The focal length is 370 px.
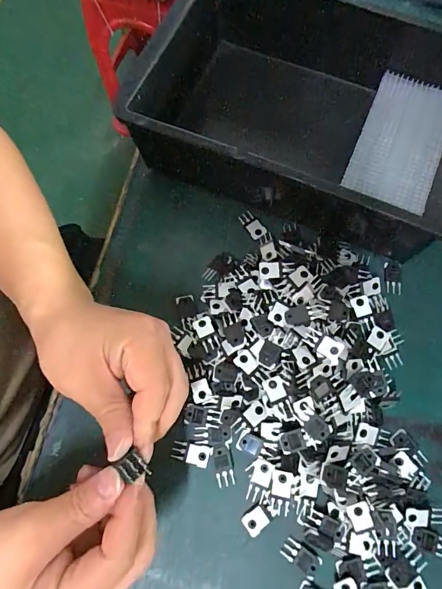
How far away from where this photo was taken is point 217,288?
1.074ft

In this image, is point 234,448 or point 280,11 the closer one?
point 234,448

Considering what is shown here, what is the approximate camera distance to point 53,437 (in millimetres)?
320

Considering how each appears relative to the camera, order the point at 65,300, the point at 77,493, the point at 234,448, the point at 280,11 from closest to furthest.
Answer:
1. the point at 77,493
2. the point at 65,300
3. the point at 234,448
4. the point at 280,11

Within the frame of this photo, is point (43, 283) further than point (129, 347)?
Yes

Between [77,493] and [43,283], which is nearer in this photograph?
[77,493]

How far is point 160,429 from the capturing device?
25.1 cm

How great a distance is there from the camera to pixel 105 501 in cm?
22.5

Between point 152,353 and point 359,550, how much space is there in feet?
0.71

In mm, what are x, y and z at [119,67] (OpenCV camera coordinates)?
(-276, -628, 1013)

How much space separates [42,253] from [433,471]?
1.162 ft

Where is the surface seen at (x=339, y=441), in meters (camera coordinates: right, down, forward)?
(0.091, 0.111, 0.275)

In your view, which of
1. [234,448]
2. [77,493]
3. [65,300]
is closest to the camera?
[77,493]

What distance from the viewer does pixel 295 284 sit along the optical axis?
0.987 feet

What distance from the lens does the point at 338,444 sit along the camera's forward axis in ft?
0.90

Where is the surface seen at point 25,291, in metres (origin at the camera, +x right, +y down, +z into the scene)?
(-0.140, -0.003, 0.278)

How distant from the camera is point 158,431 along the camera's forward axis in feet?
0.82

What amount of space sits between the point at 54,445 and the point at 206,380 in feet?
0.45

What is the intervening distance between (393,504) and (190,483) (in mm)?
158

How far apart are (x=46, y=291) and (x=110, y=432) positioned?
111 mm

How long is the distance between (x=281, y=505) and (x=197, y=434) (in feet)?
0.27

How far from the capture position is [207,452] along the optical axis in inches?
11.90

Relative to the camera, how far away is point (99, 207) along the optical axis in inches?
54.39
